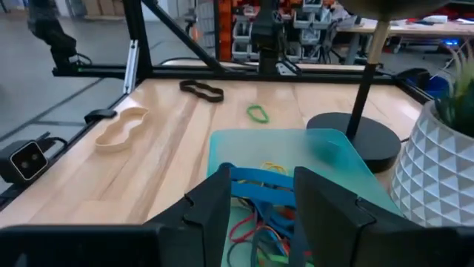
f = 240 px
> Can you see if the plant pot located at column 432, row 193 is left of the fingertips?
no
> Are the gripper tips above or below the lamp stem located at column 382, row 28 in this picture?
below
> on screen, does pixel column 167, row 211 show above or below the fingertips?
below
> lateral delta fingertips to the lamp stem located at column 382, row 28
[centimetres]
right by 17.9 centimetres
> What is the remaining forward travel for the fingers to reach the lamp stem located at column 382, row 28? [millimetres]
251 millimetres
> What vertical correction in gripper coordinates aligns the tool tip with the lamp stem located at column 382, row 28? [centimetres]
up by 7.8 centimetres
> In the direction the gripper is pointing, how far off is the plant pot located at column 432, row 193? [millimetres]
122 millimetres
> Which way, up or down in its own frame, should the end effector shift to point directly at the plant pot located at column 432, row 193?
down
